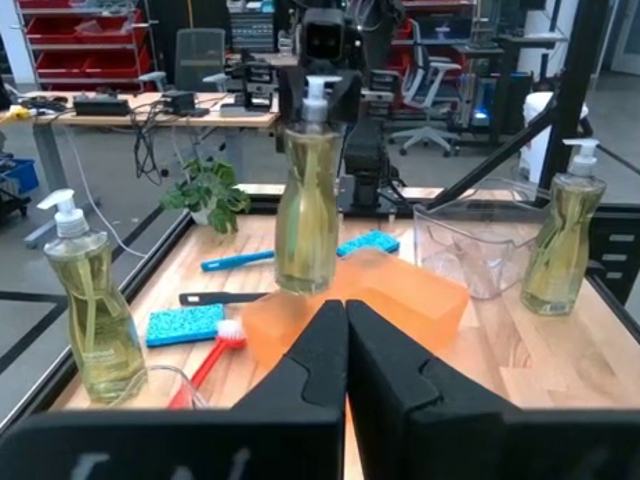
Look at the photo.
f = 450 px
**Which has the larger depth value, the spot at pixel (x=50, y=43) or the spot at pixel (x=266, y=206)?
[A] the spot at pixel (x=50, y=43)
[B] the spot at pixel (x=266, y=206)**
A

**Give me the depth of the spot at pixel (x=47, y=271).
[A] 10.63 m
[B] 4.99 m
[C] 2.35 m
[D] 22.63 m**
C

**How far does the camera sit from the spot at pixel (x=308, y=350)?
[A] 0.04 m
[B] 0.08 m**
B

